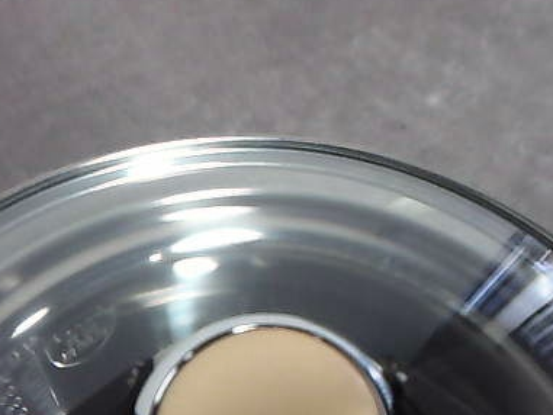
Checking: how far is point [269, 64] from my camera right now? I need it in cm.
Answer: approximately 50.6 centimetres
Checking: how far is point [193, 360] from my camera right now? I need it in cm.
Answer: approximately 10.2 centimetres
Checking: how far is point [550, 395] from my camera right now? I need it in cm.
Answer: approximately 15.4 centimetres
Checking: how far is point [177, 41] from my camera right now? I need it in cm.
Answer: approximately 51.8 centimetres
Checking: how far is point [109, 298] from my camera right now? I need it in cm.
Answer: approximately 17.0 centimetres
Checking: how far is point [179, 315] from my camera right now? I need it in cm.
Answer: approximately 17.1 centimetres
